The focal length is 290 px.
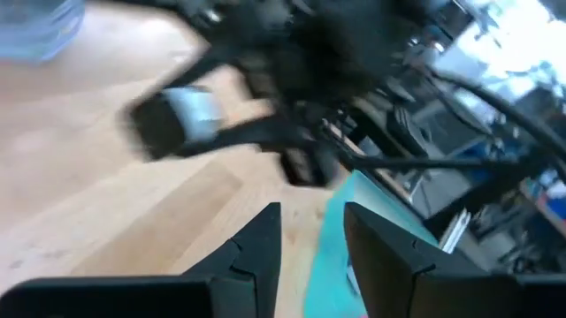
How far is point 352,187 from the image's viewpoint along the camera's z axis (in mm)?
452

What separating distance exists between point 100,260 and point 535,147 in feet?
2.196

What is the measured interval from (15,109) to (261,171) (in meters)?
0.265

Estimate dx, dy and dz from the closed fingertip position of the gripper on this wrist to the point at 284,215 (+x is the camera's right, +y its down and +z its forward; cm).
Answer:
(-1.1, 5.1, 26.6)

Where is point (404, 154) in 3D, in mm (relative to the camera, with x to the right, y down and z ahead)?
(335, -23, 803)

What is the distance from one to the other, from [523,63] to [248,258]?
3.966 meters

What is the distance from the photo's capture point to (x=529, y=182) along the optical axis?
53.7 cm

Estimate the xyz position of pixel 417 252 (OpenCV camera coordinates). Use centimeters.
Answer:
(3.1, 2.1, 6.6)

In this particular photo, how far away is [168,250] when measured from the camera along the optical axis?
0.792 feet

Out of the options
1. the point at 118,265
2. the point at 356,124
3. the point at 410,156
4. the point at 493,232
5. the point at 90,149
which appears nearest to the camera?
the point at 118,265

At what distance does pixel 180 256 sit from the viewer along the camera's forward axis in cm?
24.5

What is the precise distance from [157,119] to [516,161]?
2.049 ft

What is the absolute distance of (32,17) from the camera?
269 mm

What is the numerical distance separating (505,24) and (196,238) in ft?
12.680

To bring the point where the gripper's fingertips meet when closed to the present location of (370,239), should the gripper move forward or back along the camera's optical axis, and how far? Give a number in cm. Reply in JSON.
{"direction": "back", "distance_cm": 2.9}

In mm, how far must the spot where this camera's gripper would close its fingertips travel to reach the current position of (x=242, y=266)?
52

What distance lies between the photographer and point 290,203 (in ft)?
1.327

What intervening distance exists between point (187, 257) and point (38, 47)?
252 mm

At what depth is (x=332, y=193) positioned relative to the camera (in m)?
0.508

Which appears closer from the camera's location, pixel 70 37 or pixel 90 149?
pixel 90 149

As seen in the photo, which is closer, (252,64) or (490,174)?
(252,64)

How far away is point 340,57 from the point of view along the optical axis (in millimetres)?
166

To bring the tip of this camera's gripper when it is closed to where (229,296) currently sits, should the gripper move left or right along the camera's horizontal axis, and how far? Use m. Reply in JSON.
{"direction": "left", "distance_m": 0.019}

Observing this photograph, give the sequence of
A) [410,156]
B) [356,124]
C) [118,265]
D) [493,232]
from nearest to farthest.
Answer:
[118,265] → [410,156] → [356,124] → [493,232]

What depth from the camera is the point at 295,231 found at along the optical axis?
37.1 cm

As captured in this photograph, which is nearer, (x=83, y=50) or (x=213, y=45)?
(x=213, y=45)

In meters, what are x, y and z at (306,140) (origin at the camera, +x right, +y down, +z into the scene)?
(0.015, -0.016, 0.204)
